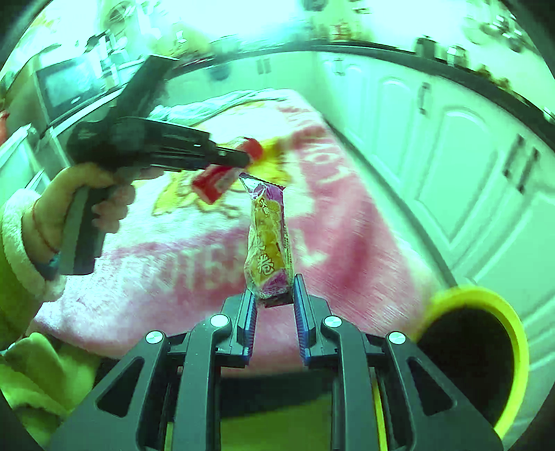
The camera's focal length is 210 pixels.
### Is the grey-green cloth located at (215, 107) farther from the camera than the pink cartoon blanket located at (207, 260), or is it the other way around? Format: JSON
{"value": "grey-green cloth"}

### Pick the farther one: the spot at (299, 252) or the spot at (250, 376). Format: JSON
{"value": "spot at (299, 252)"}

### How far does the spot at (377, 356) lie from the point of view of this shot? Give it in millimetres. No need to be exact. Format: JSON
{"value_mm": 62}

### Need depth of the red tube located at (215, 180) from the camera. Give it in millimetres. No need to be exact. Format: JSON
{"value_mm": 209}

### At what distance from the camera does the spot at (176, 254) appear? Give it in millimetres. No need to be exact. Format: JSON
{"value_mm": 221}

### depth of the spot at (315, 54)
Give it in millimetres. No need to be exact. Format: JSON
{"value_mm": 1243}

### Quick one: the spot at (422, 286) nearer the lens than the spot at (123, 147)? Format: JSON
{"value": false}

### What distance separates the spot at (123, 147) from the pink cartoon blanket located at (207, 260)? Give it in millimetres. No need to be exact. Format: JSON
{"value_mm": 138}

